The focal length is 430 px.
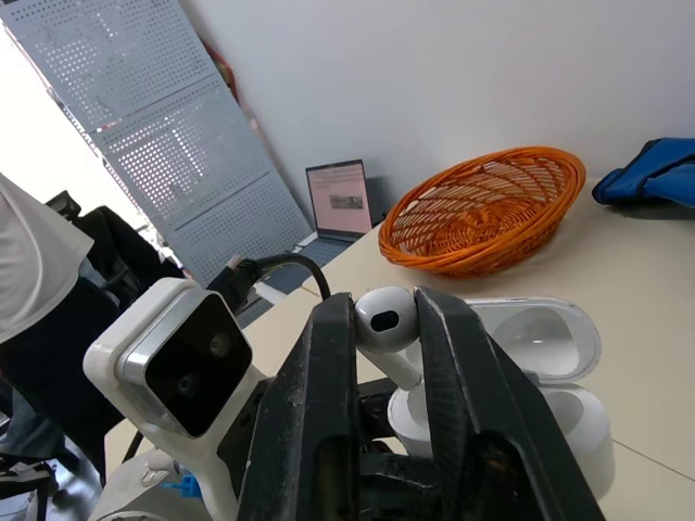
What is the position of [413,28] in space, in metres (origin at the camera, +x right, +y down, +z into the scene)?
(0.115, -0.402, 0.735)

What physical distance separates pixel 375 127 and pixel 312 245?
0.40 m

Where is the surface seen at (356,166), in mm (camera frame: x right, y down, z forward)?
(22, -222, 1013)

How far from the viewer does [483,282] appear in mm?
554

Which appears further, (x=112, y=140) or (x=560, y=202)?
(x=112, y=140)

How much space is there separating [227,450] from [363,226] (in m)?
0.89

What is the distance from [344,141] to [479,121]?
0.43 meters

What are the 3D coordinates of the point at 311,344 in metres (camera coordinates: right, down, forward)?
(-0.006, 0.015, 0.075)

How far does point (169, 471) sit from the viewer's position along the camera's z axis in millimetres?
192

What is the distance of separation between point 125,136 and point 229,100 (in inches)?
13.83

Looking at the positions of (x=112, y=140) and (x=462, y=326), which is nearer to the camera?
(x=462, y=326)

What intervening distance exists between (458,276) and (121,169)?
121.2 cm

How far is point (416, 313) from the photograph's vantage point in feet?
0.32

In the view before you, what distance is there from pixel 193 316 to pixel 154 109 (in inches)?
55.95

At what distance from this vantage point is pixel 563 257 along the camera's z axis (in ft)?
1.74

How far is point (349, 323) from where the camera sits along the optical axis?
0.08 m

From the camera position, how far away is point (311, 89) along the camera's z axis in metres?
1.08

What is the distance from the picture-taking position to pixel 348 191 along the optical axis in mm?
1069

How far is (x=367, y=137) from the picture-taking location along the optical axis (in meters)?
1.01

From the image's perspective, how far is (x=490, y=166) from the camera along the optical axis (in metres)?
0.68

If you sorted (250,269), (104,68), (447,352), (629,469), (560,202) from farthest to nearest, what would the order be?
(104,68), (560,202), (629,469), (250,269), (447,352)

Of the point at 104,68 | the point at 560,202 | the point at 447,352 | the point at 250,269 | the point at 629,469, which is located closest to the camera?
the point at 447,352

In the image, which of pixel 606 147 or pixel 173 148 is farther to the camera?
pixel 173 148
